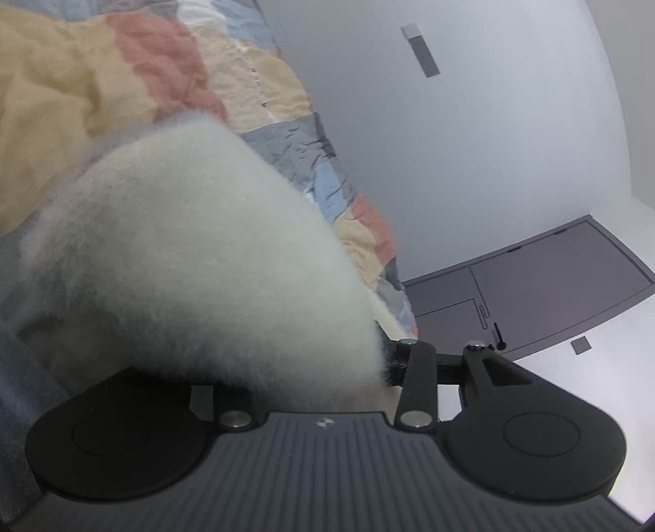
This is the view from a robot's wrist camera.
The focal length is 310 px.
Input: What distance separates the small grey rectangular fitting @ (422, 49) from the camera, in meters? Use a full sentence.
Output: The small grey rectangular fitting @ (422, 49) is at a depth of 1.397 m.
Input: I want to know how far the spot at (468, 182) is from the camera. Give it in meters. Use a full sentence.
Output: The spot at (468, 182) is at a depth of 1.731 m.
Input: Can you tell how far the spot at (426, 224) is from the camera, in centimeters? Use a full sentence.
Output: In camera coordinates, the spot at (426, 224) has a depth of 191.4 cm.
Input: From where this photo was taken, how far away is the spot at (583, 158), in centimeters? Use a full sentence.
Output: From the viewpoint of this photo, the spot at (583, 158) is 144.3 cm away.
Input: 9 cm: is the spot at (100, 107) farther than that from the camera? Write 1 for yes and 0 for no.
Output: 1
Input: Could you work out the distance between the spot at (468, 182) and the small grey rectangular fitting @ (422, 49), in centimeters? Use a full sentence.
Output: Between the spot at (468, 182) and the small grey rectangular fitting @ (422, 49), the distance is 85.7 cm.
